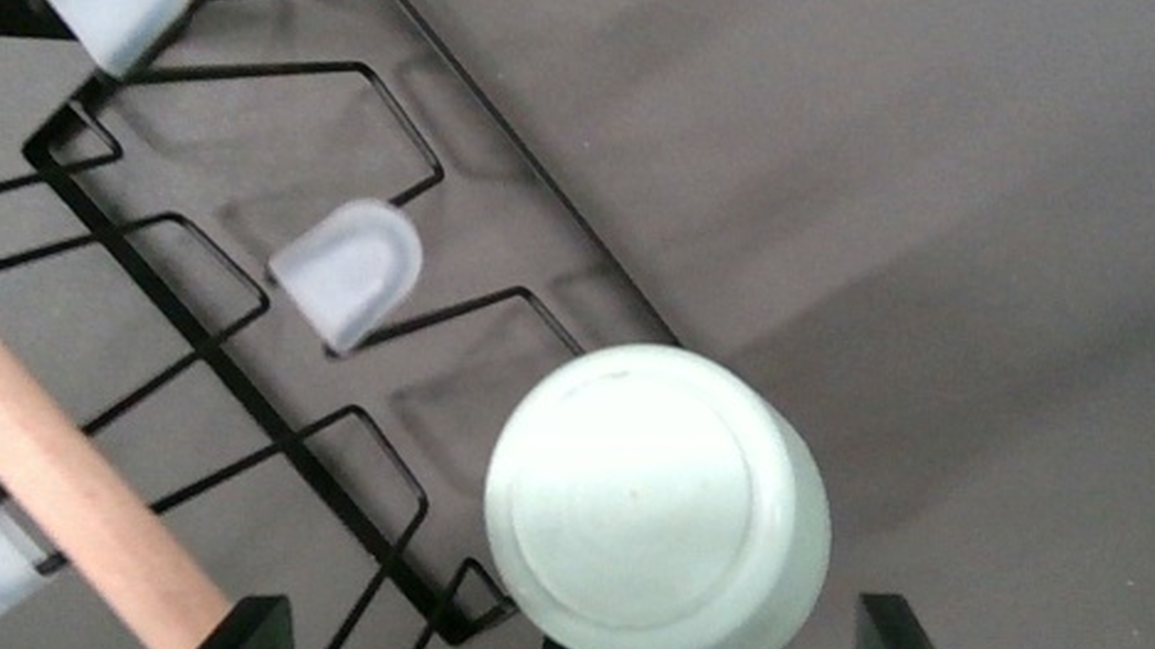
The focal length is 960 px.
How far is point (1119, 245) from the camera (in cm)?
31.1
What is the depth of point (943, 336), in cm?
32.0
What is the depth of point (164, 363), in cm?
33.4
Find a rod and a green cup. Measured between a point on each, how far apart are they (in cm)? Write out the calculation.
Rod: at (45, 438), depth ≈ 15.2 cm
Green cup: at (657, 512), depth ≈ 16.2 cm
Gap in the image plane ≈ 10.0 cm
Depth gap = 16.2 − 15.2 = 1.0 cm
Straight-line distance = √(gap in the image plane² + depth gap²) = √(10.0² + 1.0²) = 10.0 cm
